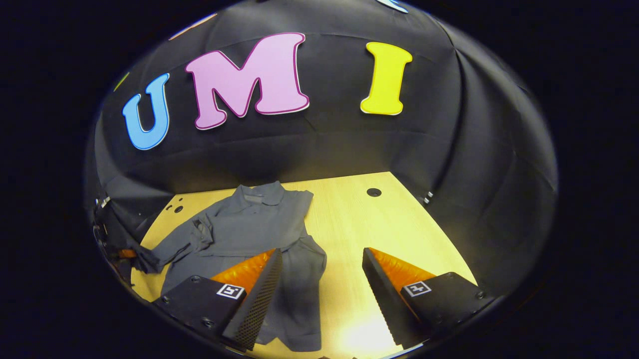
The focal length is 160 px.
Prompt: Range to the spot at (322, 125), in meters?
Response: 0.467 m

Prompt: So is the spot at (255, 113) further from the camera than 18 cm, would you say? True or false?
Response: true

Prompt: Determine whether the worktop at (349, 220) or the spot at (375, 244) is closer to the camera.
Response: the spot at (375, 244)

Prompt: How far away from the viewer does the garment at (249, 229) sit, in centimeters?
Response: 40.9 cm

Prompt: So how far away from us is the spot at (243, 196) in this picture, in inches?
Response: 22.0 in

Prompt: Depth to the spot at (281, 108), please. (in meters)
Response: 0.398 m

